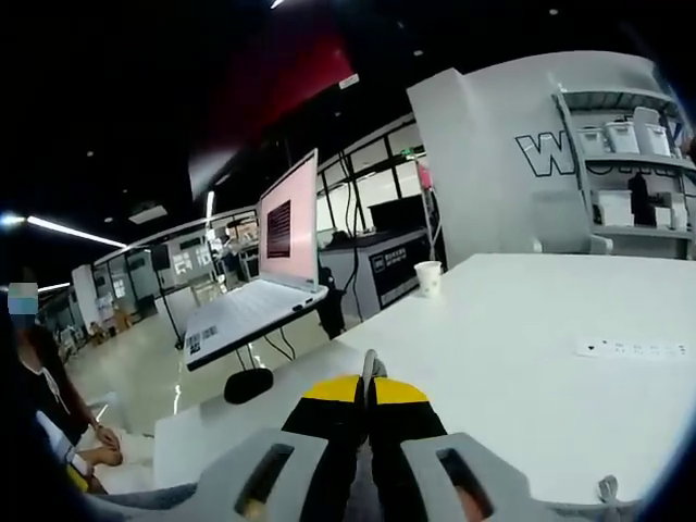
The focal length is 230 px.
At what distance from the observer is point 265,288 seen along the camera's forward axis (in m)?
0.486

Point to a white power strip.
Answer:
(631, 348)

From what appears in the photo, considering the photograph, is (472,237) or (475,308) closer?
(475,308)

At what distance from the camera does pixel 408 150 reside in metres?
3.091

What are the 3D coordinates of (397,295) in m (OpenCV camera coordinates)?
(0.373, 0.250, 2.309)

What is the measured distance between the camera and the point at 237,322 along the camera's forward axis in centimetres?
32.5

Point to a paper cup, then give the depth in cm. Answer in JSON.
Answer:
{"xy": [430, 277], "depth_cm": 57.5}

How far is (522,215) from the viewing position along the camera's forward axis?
6.070 ft

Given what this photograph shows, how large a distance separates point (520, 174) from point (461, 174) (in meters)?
0.657

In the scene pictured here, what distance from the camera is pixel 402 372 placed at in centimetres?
32.1

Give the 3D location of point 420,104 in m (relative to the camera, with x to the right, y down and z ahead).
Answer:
(0.700, -1.956, 2.114)

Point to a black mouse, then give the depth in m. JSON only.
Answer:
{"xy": [248, 383], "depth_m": 0.325}

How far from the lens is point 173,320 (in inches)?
97.11

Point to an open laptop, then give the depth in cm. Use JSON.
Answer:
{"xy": [285, 261], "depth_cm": 45.6}

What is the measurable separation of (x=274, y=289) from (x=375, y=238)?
6.729 feet

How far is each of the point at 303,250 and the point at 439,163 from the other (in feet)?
7.849

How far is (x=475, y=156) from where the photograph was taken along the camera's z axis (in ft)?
6.345

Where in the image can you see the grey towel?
[370,364]

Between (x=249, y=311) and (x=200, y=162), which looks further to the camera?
(x=200, y=162)

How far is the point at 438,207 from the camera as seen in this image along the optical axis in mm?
2431

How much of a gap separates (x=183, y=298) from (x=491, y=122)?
453.4 cm
